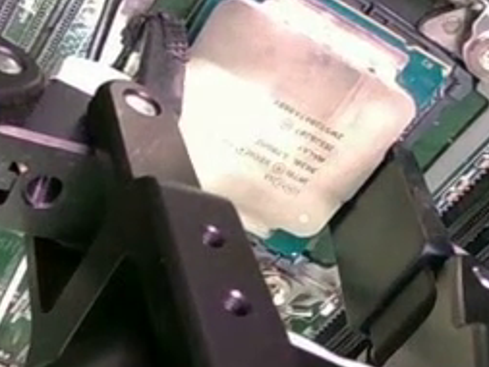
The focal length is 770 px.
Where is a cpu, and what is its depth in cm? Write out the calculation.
Location: (306, 111)
Opposite edges: (188, 50), (377, 163)
Size in pixels = sqrt((377 - 188)^2 + (163 - 50)^2) = 220 px
True size: about 4.3 cm
Distance from the camera = focal length * true size / size in pixels = 770 * 4.3 / 220 = 15.1 cm
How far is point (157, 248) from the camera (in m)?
0.084
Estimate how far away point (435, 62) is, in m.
0.143
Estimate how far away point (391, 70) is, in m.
0.143
